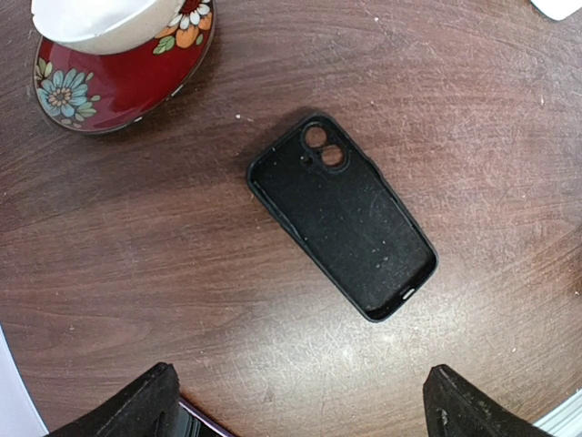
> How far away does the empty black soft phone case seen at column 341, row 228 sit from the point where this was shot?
approx. 21.7cm
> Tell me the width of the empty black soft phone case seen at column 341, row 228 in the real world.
approx. 7.9cm
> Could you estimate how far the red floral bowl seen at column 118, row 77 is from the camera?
approx. 18.3cm
